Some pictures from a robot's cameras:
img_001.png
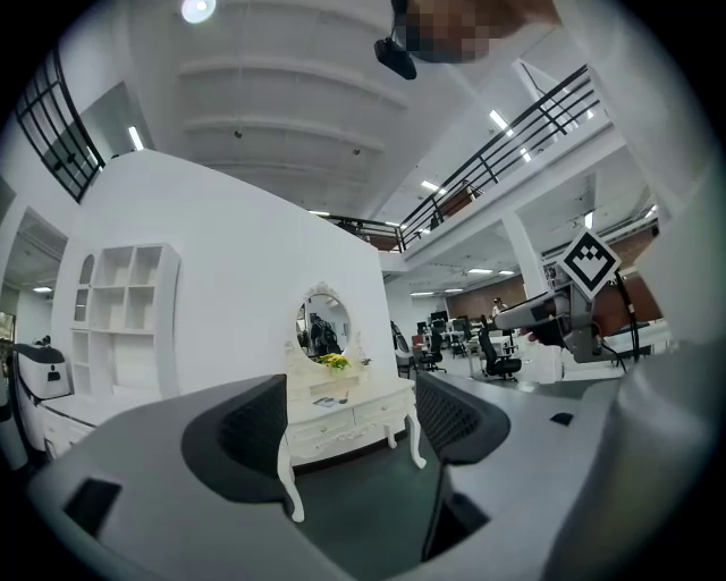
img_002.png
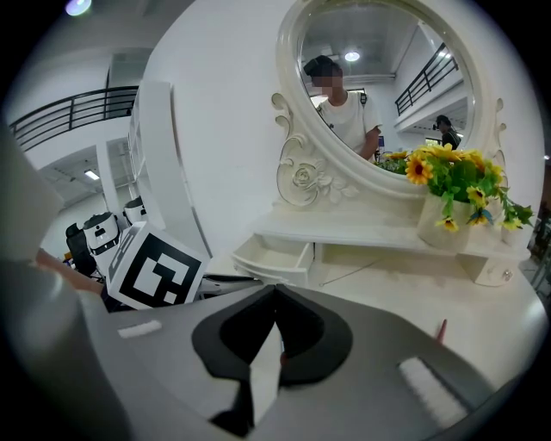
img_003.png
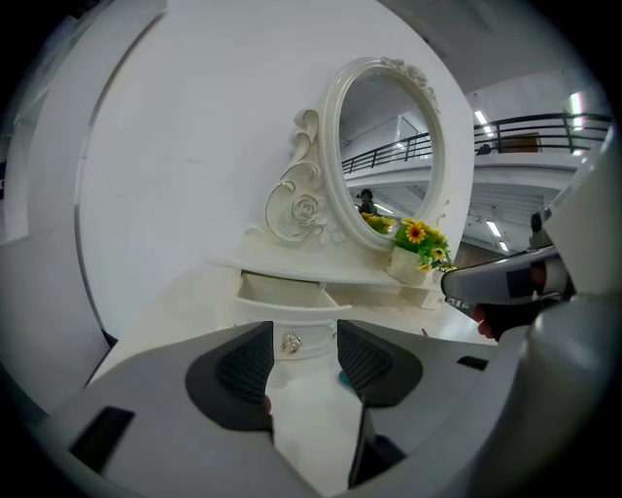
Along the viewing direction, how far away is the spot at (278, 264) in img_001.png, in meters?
Looks like 1.36 meters.

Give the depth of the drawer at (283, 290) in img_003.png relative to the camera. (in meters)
About 0.24 meters.

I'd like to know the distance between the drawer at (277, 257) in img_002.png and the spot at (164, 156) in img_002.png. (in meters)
Straight line: 1.07 meters.

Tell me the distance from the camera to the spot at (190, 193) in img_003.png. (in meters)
About 0.32 meters from the camera.

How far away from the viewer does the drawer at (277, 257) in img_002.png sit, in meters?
0.30 meters, roughly.

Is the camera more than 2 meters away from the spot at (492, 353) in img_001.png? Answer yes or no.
yes

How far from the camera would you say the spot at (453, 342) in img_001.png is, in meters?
It's roughly 5.51 meters from the lens.

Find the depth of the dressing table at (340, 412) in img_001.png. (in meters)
Somewhere near 0.85 meters.

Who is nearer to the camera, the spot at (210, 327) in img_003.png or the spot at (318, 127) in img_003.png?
The nearer one is the spot at (210, 327) in img_003.png.

